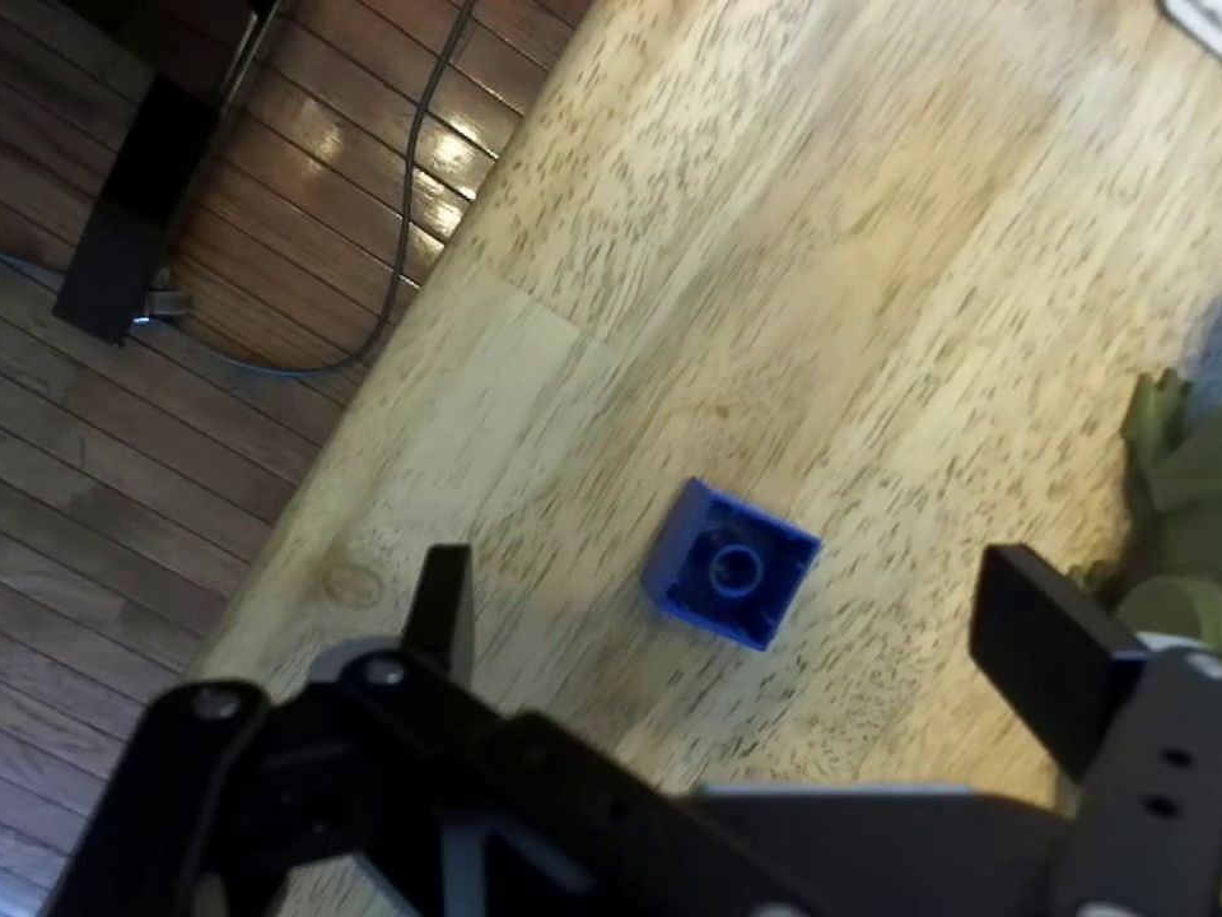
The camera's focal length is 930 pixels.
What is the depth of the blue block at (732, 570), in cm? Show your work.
True span ≈ 3.6 cm
Opposite edges: (660, 535), (792, 599)
Span in pixels = √((792 − 660)² + (599 − 535)²) = 147 px
Depth = focal length × true span / span in pixels = 930 × 3.6 / 147 = 22.8 cm
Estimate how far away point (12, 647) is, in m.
1.199
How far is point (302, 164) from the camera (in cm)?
109.5
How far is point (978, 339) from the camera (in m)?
0.243
